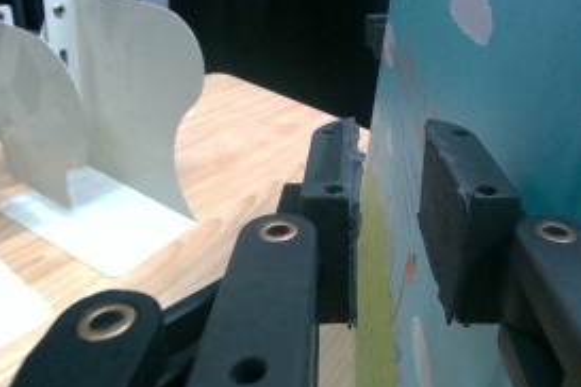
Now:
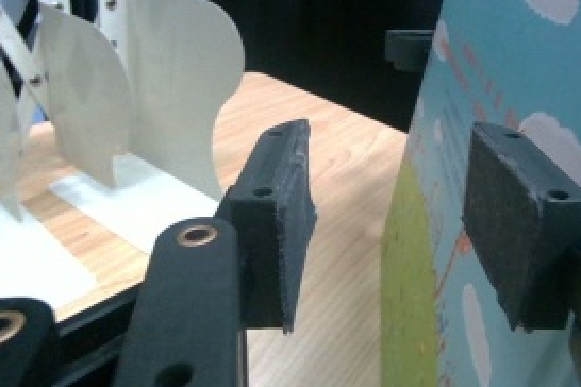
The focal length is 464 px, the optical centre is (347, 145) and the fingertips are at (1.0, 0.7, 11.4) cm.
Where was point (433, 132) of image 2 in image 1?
[386, 142]
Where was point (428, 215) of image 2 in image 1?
[385, 233]
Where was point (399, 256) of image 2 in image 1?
[365, 270]
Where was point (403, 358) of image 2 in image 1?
[370, 380]
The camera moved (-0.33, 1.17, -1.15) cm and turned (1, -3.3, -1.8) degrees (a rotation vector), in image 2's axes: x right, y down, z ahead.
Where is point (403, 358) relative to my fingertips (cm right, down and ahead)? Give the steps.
Same point in image 1: (370, 380)
Lens distortion: small
Corrected for the turn = (370, 380) rotated by (-1, 3.3, 1.8) degrees = (390, 392)
Parallax in y = 392 - 358 = 34 px
Pixels from centre = 392 - 145 = 247 px
Depth = (focal length * move down - pixels from centre * move ahead) / parallax = (464 * 1.17 - 247 * (-1.15)) / 34 = (542.88 - (-284.05)) / 34 = 826.93 / 34 = 24.3 cm
Right of the camera = (x - centre x) * depth / focal length = (403 - 347) * 24.3 / 464 = 2.9 cm
Down from the camera = (y - centre y) * depth / focal length = (358 - 145) * 24.3 / 464 = 11.2 cm
Offset = (right, down, depth) - fingertips = (2.9, 11.2, 24.3) - (1.0, 0.7, 11.4) = (1.9, 10.5, 12.9) cm
Between the fingers? no
